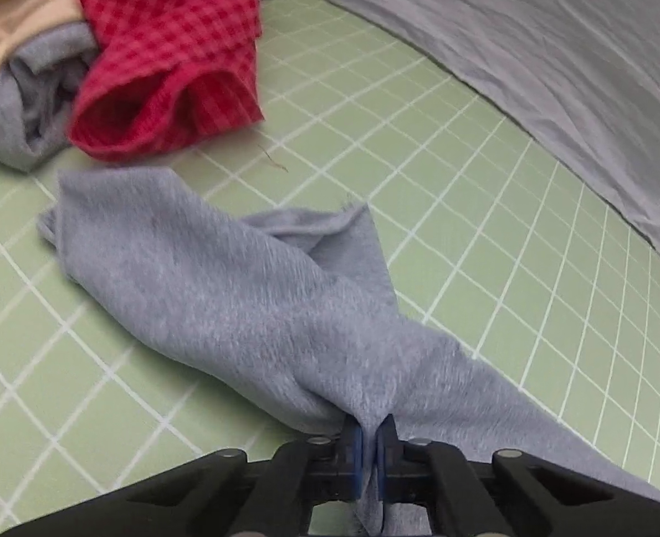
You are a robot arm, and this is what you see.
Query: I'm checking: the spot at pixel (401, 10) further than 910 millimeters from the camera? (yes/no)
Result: no
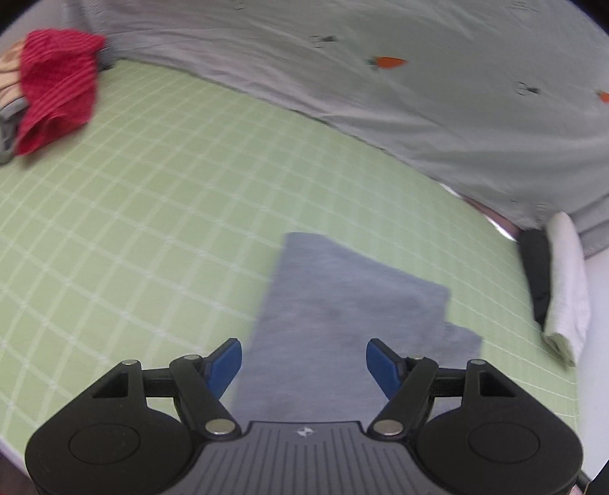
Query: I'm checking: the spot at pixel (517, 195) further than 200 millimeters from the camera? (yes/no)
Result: yes
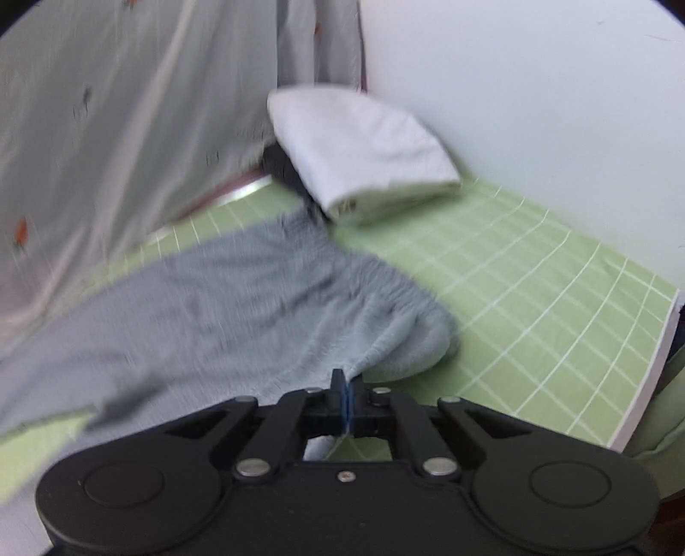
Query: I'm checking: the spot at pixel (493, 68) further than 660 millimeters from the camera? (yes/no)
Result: no
